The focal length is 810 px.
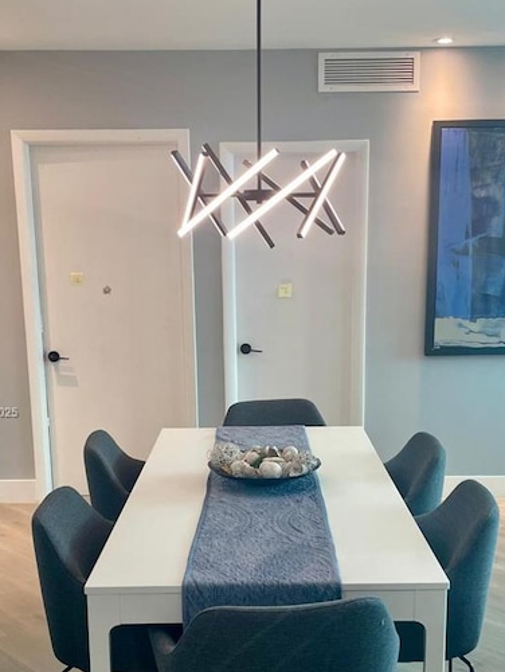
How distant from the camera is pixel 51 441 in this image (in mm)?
4794

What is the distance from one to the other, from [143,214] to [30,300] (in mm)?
800

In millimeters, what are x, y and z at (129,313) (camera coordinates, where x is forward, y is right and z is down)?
(4682, -705, -121)

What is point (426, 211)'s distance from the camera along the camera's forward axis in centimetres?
457

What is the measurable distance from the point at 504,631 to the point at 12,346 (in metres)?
3.06

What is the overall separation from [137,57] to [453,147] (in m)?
1.77

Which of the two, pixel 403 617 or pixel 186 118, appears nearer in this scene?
pixel 403 617

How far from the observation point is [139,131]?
4.53 m

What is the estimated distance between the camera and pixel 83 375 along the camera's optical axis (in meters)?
4.74

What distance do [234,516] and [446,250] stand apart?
107 inches

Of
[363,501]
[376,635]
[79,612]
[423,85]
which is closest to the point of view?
[376,635]

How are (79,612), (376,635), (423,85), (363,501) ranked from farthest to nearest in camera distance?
(423,85) → (363,501) → (79,612) → (376,635)

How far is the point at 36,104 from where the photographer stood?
4539 millimetres

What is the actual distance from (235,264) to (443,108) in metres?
1.42

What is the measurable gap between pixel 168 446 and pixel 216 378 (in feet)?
4.79

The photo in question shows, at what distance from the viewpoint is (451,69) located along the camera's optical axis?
448cm

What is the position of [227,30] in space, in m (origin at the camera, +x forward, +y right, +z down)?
(4.07, -0.12, -1.47)

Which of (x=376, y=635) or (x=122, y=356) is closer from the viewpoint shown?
(x=376, y=635)

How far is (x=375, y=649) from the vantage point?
62.5 inches

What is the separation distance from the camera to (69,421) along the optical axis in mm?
4771

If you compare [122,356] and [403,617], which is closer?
[403,617]

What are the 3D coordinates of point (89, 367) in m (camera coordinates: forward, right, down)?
(4.73, -0.95, 0.19)

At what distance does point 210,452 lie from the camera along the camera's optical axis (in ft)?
10.2
